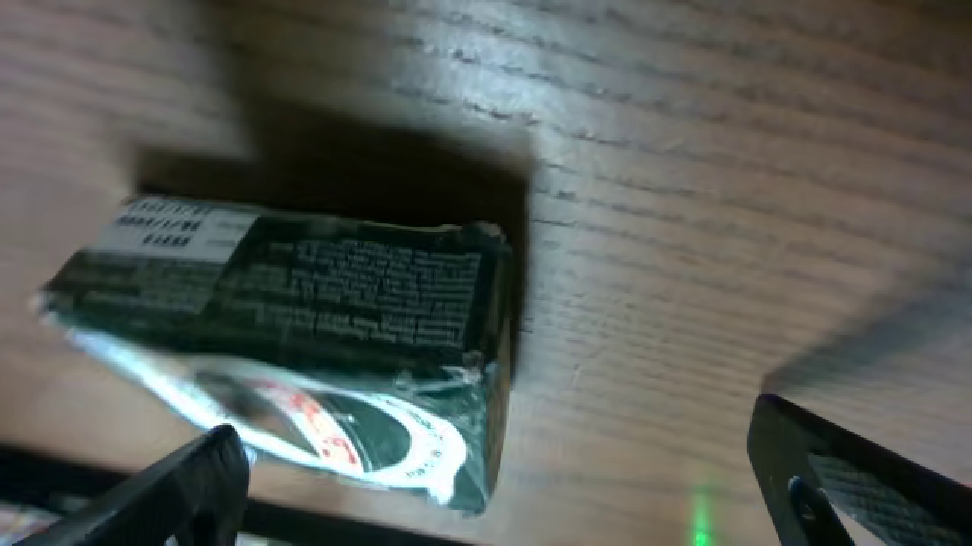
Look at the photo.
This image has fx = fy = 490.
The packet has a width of 6.1 cm.
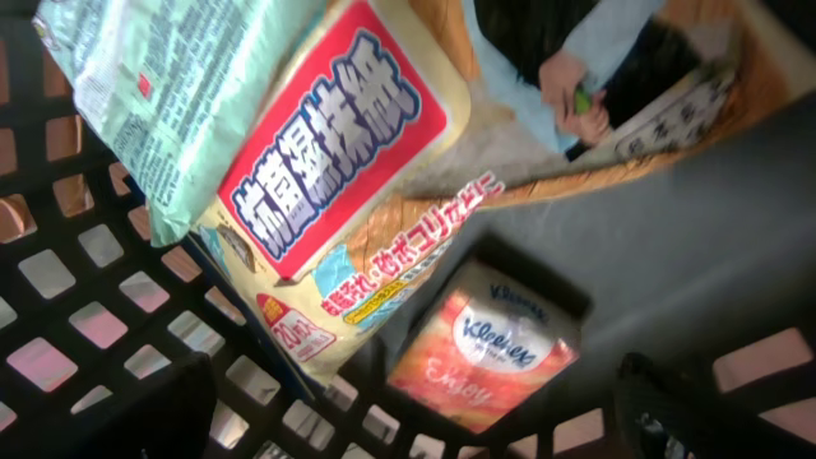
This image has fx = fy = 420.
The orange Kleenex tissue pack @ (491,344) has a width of 5.3 cm.
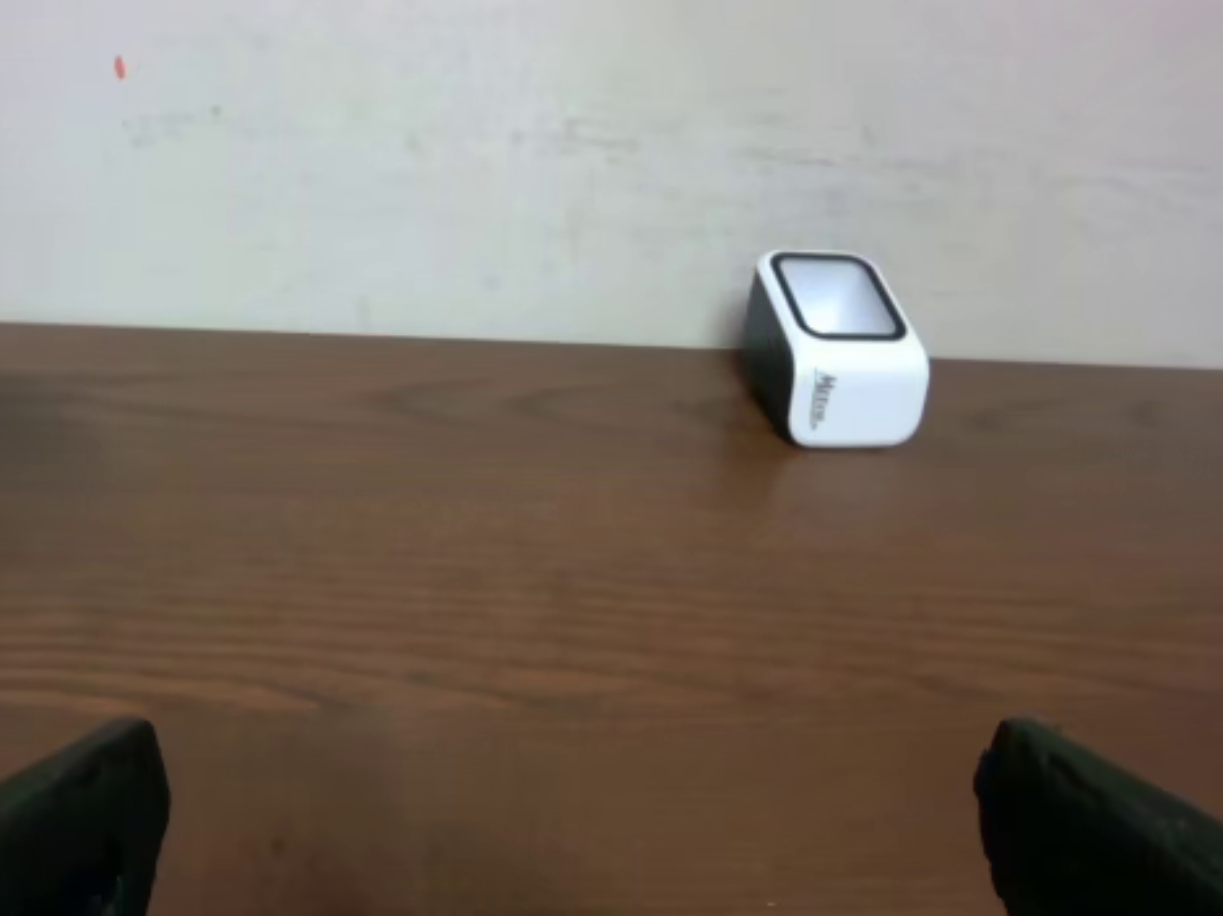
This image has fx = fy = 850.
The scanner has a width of 12.1 cm.
